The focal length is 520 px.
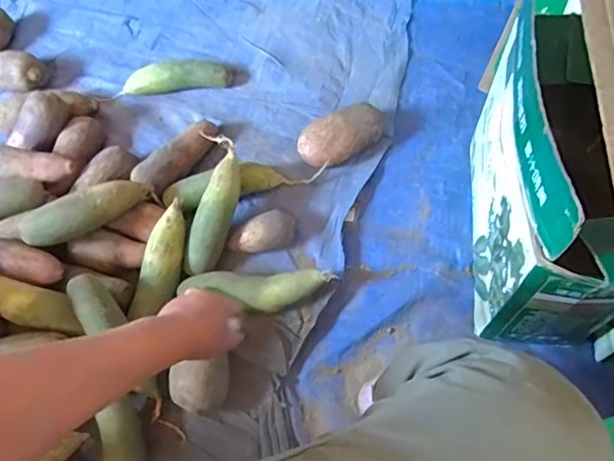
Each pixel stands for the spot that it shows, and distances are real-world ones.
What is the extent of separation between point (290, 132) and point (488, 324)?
46.5 cm

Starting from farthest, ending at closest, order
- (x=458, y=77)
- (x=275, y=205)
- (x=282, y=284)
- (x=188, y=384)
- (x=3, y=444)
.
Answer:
(x=458, y=77) → (x=275, y=205) → (x=282, y=284) → (x=188, y=384) → (x=3, y=444)

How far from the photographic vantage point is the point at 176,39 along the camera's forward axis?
1018mm

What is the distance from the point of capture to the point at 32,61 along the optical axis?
95.2 cm

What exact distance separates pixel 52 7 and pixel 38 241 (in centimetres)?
62.7

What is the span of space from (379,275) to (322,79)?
1.267 ft

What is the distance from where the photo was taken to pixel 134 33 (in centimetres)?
102.9

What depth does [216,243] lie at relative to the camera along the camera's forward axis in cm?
77.8

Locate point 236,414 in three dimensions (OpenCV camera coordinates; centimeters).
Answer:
(-9.6, 25.0, 69.9)

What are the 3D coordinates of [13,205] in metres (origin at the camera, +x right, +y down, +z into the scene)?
(-0.449, -0.038, 0.790)

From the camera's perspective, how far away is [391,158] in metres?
0.871

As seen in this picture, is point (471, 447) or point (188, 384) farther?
point (188, 384)

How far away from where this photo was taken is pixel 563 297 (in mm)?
552

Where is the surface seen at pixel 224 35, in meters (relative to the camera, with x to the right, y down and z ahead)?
(-0.161, -0.380, 1.008)

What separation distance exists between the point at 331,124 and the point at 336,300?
10.99 inches

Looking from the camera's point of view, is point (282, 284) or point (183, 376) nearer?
point (183, 376)

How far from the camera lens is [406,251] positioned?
79.6 centimetres

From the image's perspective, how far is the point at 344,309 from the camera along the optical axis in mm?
769

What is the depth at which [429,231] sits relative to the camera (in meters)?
0.806

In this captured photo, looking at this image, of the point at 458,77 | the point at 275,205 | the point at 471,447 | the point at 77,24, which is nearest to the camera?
the point at 471,447

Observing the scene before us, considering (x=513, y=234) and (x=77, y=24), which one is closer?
(x=513, y=234)

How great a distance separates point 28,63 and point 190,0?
33.5cm

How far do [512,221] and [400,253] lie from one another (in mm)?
244
